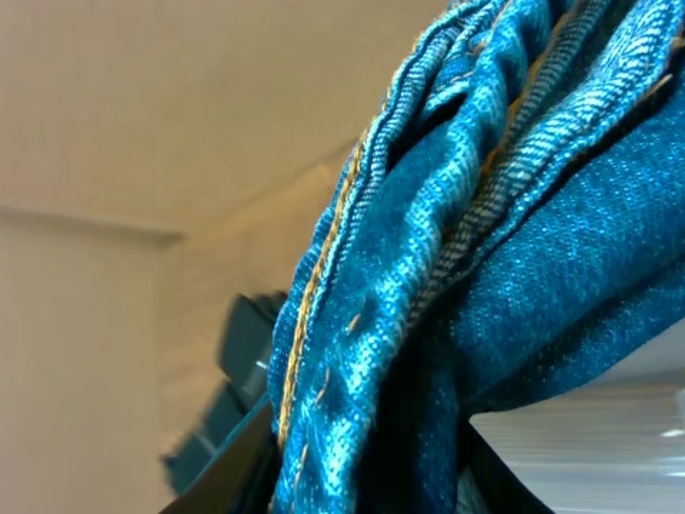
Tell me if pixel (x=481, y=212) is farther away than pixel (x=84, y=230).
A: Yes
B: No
B

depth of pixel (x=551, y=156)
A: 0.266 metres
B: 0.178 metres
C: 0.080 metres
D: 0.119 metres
C

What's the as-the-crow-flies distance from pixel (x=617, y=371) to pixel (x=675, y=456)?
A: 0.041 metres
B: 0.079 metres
B

